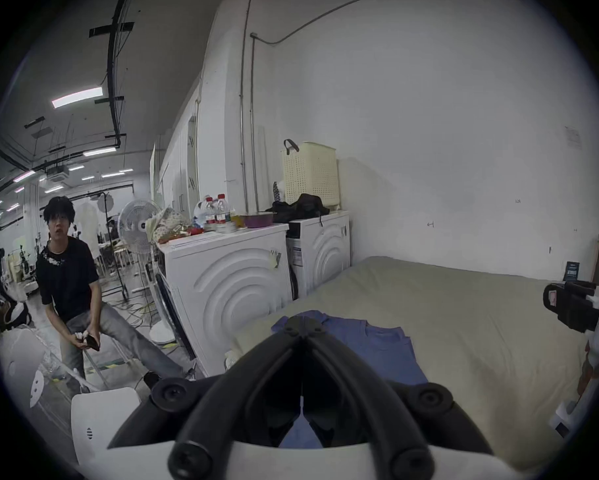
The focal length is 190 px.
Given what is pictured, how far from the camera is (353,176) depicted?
1.40 m

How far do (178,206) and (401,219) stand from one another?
3200mm

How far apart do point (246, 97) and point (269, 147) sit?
610mm

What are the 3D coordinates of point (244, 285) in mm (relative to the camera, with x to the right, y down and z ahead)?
(-228, 185, 738)

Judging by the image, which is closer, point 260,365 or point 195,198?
point 260,365

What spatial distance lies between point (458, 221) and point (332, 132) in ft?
3.98

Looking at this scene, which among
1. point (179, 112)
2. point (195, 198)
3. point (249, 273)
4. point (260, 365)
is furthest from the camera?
point (179, 112)

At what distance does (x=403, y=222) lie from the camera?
3.930 ft

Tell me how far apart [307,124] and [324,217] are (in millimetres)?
1072

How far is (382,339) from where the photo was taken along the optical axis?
508 mm

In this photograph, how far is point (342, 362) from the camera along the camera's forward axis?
66 mm

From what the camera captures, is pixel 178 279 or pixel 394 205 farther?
pixel 394 205

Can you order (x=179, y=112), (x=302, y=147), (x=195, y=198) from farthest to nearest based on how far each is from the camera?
1. (x=179, y=112)
2. (x=195, y=198)
3. (x=302, y=147)

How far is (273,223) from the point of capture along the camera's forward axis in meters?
0.99

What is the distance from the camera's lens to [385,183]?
1.23 metres

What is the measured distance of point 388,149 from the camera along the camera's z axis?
3.778ft

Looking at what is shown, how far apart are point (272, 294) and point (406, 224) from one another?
101.7cm

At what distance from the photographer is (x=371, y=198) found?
133.9 centimetres

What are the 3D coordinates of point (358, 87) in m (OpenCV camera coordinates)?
(0.472, -1.245, 1.142)

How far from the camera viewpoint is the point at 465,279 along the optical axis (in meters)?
0.77

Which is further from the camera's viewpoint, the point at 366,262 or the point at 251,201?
the point at 251,201

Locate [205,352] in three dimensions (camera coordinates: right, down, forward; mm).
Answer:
(-379, 445, 599)

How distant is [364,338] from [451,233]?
97.5cm
